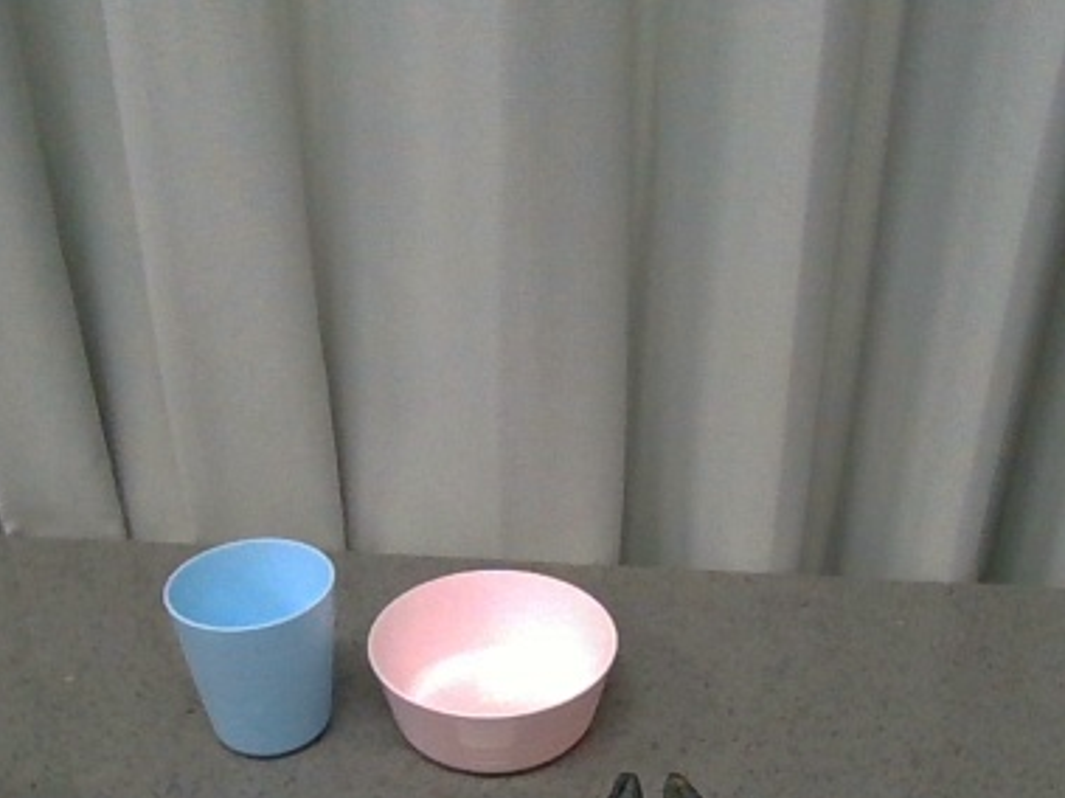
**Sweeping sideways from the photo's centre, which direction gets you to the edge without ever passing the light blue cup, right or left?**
right

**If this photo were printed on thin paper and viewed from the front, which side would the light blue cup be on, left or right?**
left

